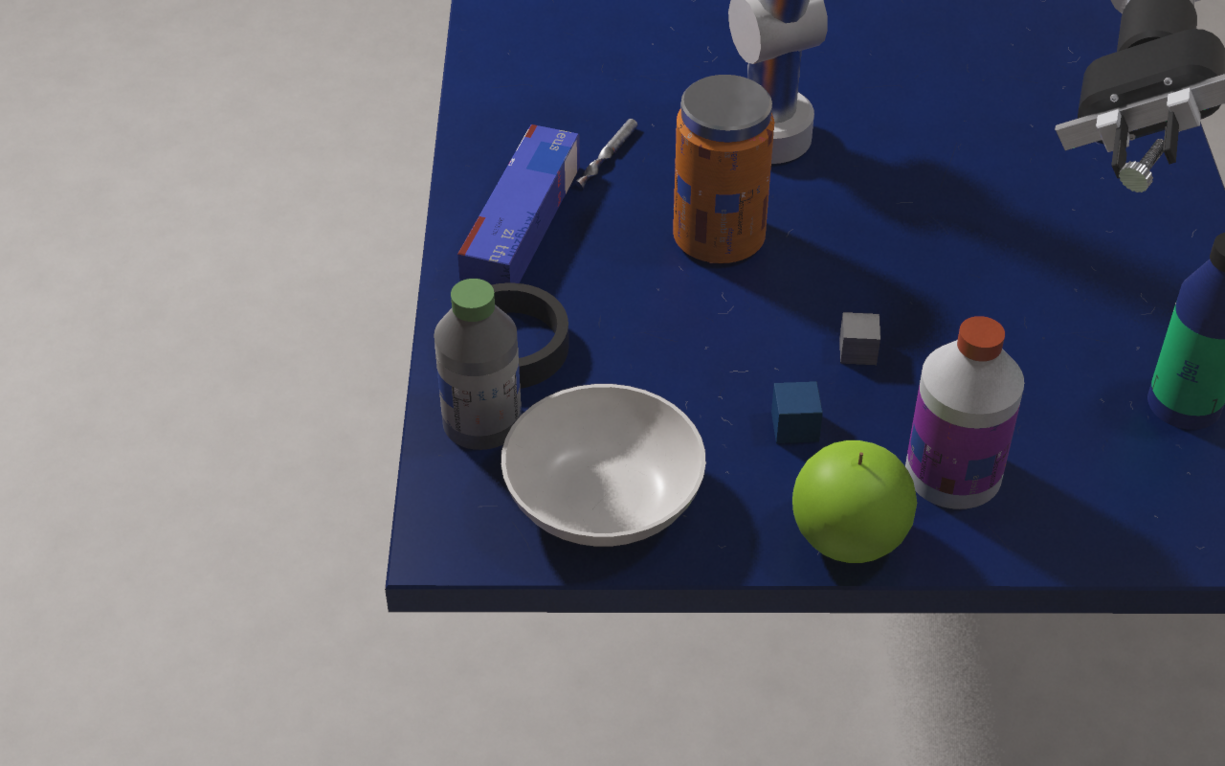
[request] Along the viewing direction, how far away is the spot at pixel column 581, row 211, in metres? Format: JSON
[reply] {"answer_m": 1.51}
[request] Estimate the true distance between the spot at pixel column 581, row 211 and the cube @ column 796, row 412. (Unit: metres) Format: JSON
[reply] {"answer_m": 0.31}
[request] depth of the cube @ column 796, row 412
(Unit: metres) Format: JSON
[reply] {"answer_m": 1.30}
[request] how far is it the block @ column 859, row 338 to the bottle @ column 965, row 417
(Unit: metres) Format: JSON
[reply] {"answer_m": 0.17}
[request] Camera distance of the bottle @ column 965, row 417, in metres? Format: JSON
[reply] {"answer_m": 1.21}
